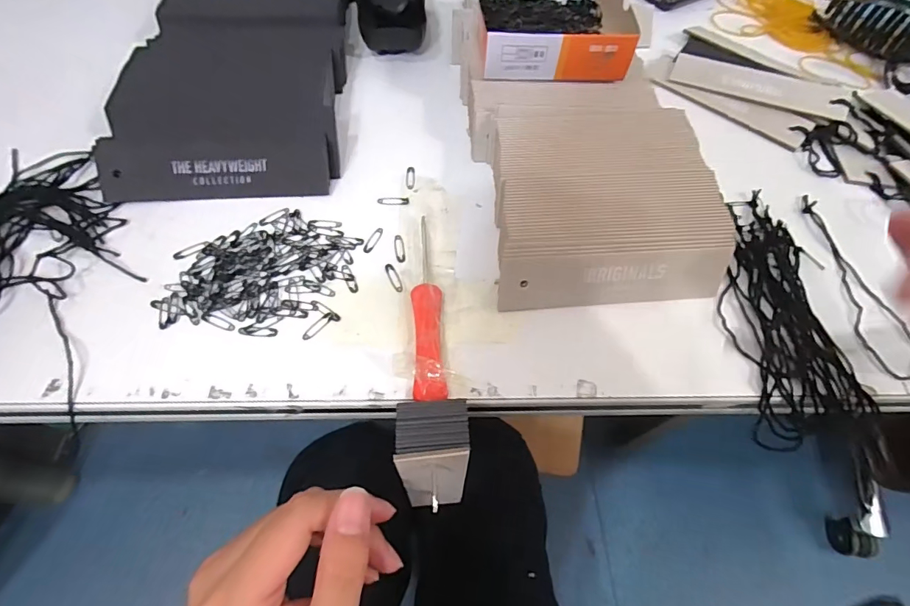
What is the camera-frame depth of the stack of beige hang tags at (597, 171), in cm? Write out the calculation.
Edges: (494, 224), (733, 224)
Actual size across the view ≈ 14.7 cm
Size in the image = 733 − 494 = 239 px
Focal length ≈ 450 px
Distance = focal length × actual size / size in the image = 450 × 14.7 / 239 = 27.7 cm
